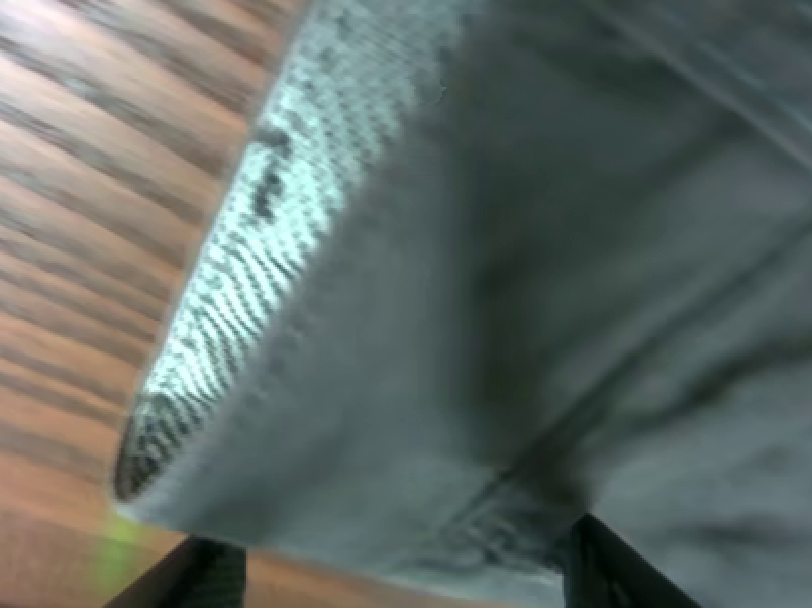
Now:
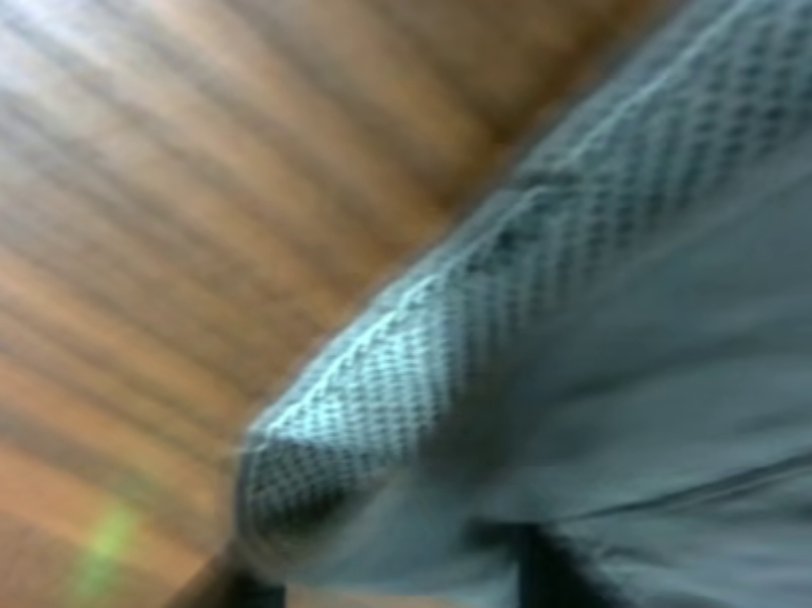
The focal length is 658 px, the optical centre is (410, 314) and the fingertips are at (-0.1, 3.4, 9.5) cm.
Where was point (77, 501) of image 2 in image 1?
[71, 490]
